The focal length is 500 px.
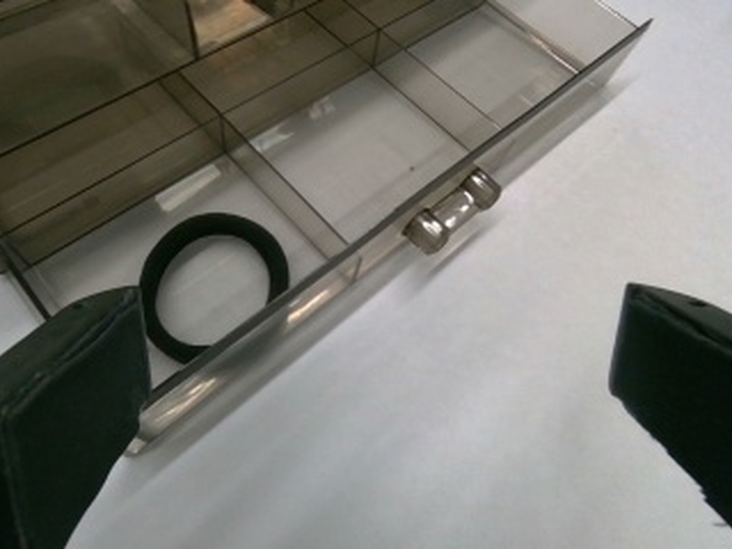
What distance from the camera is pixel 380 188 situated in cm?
17.6

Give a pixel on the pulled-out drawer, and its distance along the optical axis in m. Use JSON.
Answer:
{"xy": [323, 172], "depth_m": 0.176}

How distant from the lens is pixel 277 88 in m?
0.175

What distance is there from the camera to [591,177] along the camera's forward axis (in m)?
0.192

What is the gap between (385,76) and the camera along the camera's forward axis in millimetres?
203

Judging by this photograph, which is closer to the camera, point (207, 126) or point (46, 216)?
point (46, 216)

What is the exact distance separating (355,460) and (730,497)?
84 mm

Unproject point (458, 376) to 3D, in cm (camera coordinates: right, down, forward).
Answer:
(2.7, 3.0, 14.8)

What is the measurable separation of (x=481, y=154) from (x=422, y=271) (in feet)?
0.132

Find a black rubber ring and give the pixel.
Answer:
[213,284]

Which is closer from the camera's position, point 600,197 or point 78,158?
point 78,158

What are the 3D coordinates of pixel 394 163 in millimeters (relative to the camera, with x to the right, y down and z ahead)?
(10, -40, 183)

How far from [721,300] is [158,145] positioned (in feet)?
0.628

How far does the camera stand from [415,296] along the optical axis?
6.24 inches

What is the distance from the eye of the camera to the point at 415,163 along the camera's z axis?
0.184m

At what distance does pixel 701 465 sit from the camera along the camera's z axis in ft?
0.243

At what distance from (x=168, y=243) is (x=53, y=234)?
0.114ft

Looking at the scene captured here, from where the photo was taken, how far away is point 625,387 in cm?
8.7

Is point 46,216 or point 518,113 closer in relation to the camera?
point 46,216
